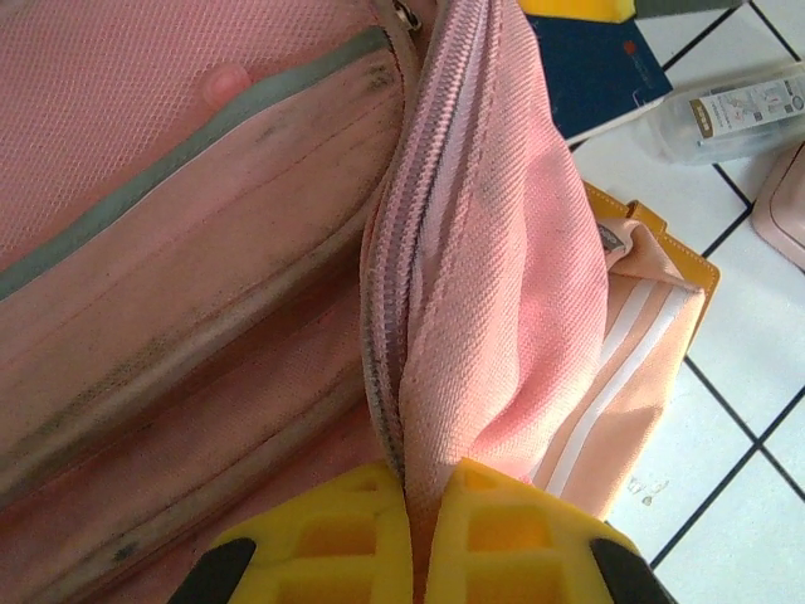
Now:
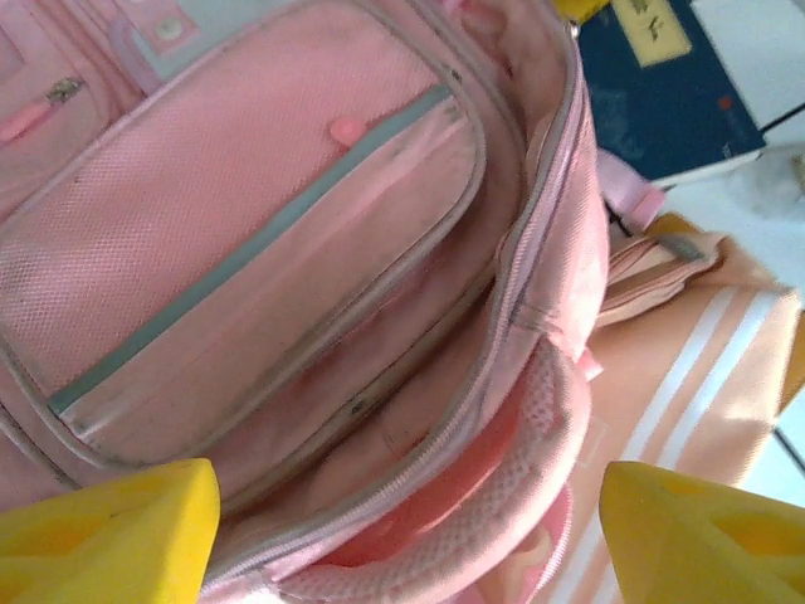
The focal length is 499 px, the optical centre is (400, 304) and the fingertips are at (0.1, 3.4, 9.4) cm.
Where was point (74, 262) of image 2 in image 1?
out of view
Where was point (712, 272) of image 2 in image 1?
[629, 260]
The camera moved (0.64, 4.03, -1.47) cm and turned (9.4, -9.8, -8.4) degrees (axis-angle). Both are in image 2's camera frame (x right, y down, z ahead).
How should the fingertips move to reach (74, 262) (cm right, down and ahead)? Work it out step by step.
Match in image 1: out of view, so can't triangulate
Depth by eye ~ 21.5 cm
Right of the camera ~ -14.2 cm
Down from the camera ~ -1.9 cm
From the fingertips = (right, down, depth) - fingertips = (-14.2, -1.9, 21.5) - (0.1, 3.4, 9.4) = (-14.3, -5.3, 12.1) cm
Would closing now pinch that exact spot? no
